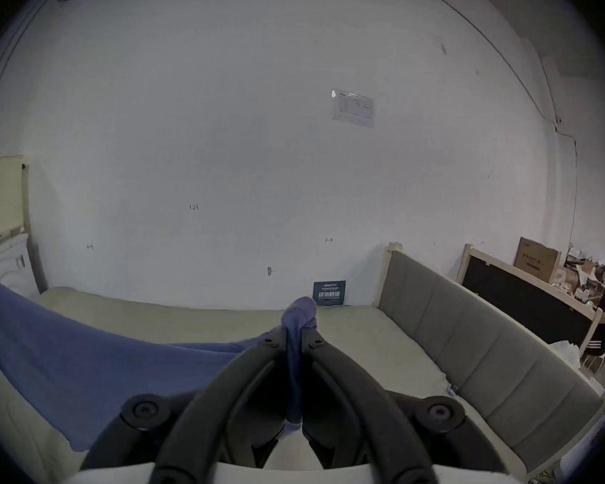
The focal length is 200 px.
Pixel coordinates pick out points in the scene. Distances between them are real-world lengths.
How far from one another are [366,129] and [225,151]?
650mm

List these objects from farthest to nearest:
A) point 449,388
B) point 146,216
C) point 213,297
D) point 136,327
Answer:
point 213,297
point 146,216
point 136,327
point 449,388

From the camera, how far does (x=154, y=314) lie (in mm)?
725

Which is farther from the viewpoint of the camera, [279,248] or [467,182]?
[467,182]

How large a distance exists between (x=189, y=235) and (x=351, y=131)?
2.833 ft

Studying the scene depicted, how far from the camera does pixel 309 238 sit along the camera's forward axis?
0.927 metres

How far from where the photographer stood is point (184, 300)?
859mm

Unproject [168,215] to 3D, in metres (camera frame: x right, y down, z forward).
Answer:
(-0.575, -0.115, 0.749)

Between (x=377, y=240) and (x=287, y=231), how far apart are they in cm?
47.2

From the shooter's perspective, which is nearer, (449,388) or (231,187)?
(449,388)

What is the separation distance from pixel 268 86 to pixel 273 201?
516 millimetres

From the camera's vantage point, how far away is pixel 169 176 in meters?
0.708

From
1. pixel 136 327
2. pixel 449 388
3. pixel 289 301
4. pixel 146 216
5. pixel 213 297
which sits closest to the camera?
pixel 449 388

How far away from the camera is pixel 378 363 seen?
0.606 m

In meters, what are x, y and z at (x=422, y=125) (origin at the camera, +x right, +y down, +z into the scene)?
(0.683, -0.655, 0.899)

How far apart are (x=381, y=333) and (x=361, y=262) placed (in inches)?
15.03

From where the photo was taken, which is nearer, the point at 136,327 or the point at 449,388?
the point at 449,388

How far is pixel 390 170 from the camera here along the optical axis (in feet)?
3.053

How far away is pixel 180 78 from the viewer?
0.589 meters

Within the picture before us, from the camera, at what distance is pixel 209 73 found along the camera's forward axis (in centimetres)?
61.8

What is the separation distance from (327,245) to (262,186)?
404 millimetres

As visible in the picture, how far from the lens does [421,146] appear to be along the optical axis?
3.063 ft

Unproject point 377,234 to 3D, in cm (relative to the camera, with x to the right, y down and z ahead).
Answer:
(38.6, -3.9, 100.6)
